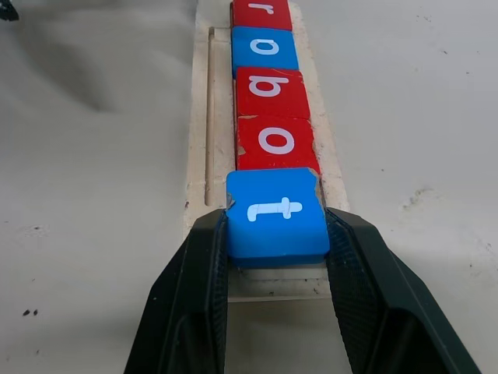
**Question:** If the picture loses rows of pixels from its bottom, does the red block at pixel (x=267, y=91) outlast the blue block at pixel (x=277, y=226)?
**Answer:** yes

**Question:** If a sensor reports each object's distance from the lens in meters, which reading would be lower, the red block at pixel (x=267, y=91) or the blue block at pixel (x=277, y=226)?
**Answer:** the blue block

